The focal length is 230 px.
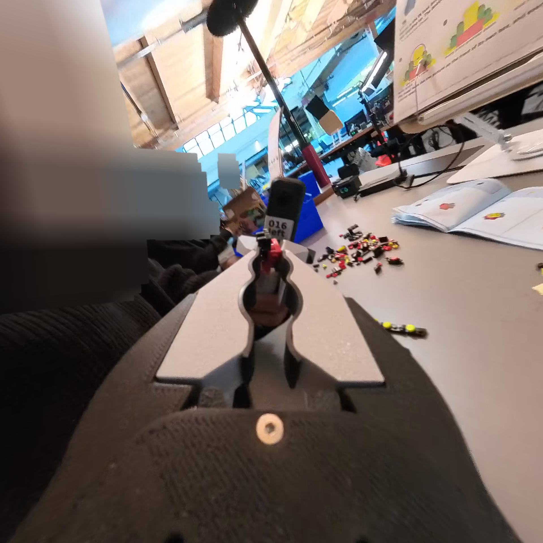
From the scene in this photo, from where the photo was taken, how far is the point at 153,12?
2.018m

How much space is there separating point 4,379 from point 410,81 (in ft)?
2.176

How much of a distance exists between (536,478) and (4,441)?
309mm

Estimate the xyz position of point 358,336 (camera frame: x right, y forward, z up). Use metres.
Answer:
(0.029, 0.076, -0.022)

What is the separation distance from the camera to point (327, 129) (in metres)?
2.779

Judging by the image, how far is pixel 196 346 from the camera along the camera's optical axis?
0.073m

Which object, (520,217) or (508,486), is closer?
(508,486)

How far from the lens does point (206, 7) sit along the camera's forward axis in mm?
3131

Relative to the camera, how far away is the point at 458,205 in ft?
1.138

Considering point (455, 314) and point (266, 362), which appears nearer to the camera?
point (455, 314)

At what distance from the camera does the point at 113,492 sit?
0.041m

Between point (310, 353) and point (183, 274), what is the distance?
0.415 m

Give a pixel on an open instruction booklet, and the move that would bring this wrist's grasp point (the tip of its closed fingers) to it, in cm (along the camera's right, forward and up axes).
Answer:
(476,211), offset (29.9, 18.0, 7.2)

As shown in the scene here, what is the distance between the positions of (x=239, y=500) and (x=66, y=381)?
211mm

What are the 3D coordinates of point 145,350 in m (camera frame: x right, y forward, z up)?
(-0.040, 0.071, -0.025)

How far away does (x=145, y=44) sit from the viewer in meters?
3.173

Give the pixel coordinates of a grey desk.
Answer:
(441, 293)

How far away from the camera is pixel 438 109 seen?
0.375 m

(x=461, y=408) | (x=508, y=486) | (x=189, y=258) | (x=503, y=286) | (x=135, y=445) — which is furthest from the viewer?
(x=189, y=258)
